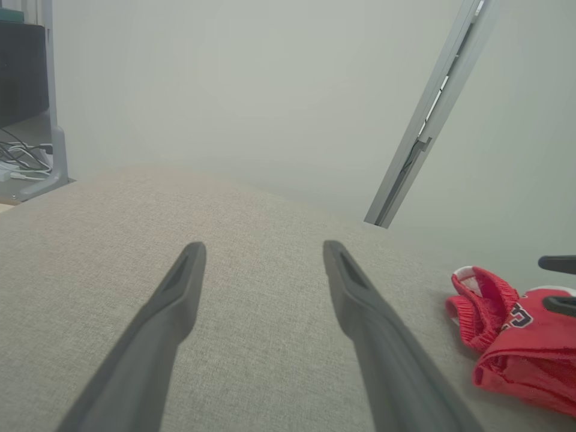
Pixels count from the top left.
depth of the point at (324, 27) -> roughly 24.4 inches
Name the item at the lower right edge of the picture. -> It is a crumpled red piece of fabric with white details, which looks like a garment.
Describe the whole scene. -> A gripper's two dark fingers reach over a plain beige-grey surface, with a pale wall or panel and metal framing behind it. A crumpled red fabric item with white markings lies at the right edge. Some cables and a dark object can be seen at the far left.
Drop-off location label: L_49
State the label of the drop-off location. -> The drop-off location label is L_49.
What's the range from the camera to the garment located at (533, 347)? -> roughly 8.3 inches
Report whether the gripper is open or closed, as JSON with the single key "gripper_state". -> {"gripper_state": "open"}
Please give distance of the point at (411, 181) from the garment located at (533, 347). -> roughly 22.4 inches
